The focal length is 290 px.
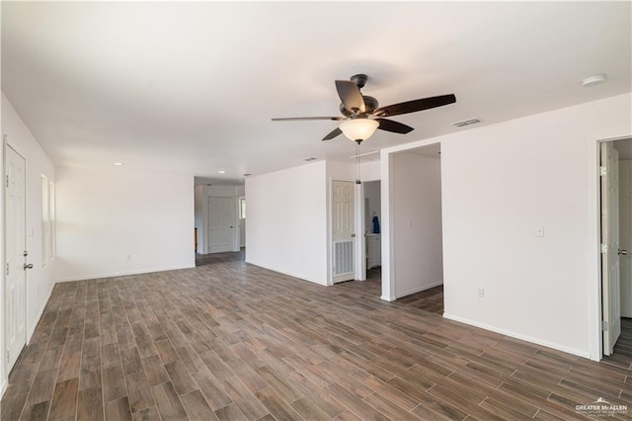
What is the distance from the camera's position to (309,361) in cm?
292

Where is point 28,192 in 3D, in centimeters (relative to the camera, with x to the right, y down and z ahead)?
(-346, -22, 354)

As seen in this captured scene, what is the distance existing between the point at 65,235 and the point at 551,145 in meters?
8.60

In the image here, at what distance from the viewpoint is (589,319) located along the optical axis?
9.57ft

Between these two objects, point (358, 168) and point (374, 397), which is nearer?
point (374, 397)

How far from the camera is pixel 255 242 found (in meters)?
8.24

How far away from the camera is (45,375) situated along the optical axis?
8.82 ft

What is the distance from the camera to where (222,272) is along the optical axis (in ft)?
24.1

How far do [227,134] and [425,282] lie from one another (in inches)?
168

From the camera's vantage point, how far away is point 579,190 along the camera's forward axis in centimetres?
297

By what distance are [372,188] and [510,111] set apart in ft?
15.9

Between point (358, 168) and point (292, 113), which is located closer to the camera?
point (292, 113)

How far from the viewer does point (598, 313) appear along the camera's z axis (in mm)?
2869

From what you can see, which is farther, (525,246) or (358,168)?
(358,168)

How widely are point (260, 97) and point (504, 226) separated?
312 centimetres

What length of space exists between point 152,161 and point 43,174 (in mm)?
1630

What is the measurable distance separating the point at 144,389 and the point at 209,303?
2345 mm

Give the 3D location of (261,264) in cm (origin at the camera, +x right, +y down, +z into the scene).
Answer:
(-149, 146, 800)

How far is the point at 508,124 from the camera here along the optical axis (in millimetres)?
3412

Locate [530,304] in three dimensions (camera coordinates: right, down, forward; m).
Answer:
(2.41, 1.06, 3.30)

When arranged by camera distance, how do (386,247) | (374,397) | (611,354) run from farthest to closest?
(386,247) > (611,354) > (374,397)

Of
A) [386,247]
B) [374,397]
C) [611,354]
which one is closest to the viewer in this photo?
[374,397]

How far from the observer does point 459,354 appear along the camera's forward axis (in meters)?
3.02
